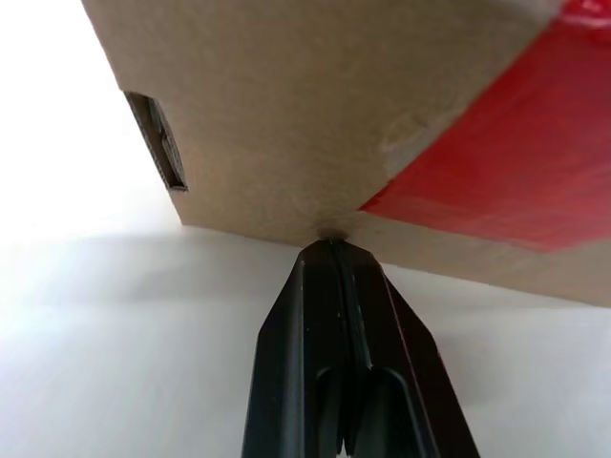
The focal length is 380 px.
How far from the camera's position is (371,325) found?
0.200 ft

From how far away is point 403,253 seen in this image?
9.8 centimetres

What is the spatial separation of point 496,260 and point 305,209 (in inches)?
2.01

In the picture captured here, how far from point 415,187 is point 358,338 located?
0.029 m

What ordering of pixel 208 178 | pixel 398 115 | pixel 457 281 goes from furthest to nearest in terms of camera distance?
1. pixel 457 281
2. pixel 208 178
3. pixel 398 115

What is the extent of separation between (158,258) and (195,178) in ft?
0.109

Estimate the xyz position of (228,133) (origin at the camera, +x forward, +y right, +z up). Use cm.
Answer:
(6.2, -1.2, 1.6)

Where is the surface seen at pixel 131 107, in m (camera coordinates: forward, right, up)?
(0.062, -0.029, 0.020)

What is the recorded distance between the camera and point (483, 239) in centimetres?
8.5

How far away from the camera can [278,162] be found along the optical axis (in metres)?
0.067

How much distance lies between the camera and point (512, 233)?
80 millimetres

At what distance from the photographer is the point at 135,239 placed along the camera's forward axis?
0.101m

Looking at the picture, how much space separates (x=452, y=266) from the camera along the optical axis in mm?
102

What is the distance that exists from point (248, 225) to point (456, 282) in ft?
0.213

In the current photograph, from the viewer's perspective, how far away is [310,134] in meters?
0.060

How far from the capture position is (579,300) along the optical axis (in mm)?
114

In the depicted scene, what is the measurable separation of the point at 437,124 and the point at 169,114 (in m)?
0.042

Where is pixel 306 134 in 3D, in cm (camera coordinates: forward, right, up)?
(6.0, 0.1, 1.5)

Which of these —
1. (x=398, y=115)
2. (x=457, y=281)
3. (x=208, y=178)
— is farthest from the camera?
(x=457, y=281)

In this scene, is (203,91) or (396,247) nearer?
(203,91)

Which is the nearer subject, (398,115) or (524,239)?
(398,115)

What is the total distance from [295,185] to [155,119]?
1.10 inches
